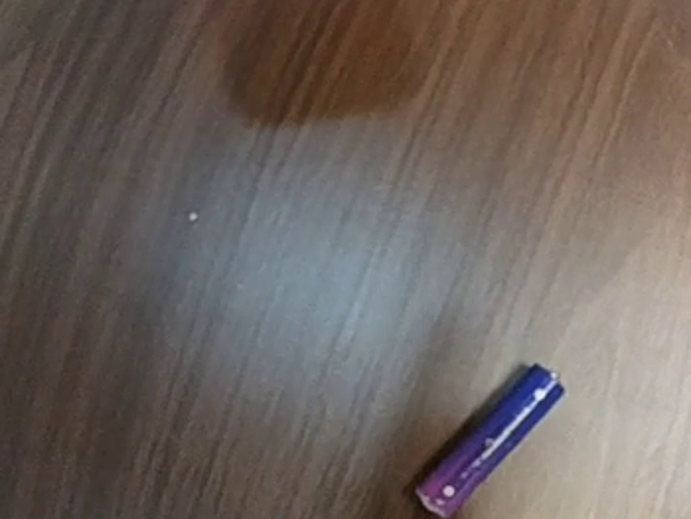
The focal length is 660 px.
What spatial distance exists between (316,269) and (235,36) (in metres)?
0.071

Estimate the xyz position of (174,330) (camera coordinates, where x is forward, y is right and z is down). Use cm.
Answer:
(16.5, -4.4, 1.8)

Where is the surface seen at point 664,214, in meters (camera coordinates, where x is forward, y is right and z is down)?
(0.161, 0.084, -0.012)

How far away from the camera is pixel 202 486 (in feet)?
0.517

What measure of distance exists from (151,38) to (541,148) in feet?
0.377

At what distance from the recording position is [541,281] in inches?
6.31

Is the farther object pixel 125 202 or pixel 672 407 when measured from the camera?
pixel 125 202

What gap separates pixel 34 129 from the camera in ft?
0.589

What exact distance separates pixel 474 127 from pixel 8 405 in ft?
0.482

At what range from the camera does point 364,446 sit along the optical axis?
0.156 metres

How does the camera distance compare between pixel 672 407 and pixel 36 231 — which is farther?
pixel 36 231

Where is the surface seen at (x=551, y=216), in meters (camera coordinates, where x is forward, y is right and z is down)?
(0.163, 0.052, -0.011)

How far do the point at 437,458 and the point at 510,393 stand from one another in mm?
24

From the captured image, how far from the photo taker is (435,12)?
176 mm

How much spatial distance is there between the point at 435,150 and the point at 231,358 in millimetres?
73

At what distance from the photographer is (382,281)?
0.536ft

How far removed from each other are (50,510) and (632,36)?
8.21 inches

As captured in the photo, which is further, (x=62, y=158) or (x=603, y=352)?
(x=62, y=158)

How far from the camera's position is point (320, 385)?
16.0 cm

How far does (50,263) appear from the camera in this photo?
172mm

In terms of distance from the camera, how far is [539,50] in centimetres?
17.2
